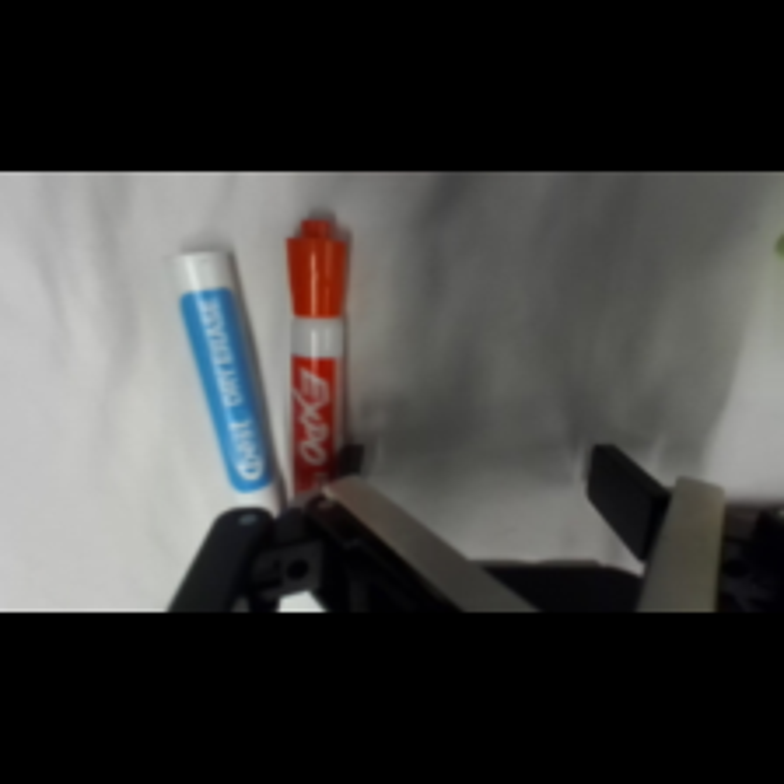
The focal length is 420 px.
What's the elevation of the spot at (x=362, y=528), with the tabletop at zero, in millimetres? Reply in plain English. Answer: It's 55 mm up.
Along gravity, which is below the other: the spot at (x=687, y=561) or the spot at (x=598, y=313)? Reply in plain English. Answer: It's the spot at (x=598, y=313).
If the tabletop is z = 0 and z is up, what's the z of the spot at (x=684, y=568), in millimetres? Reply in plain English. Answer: Its height is 68 mm.
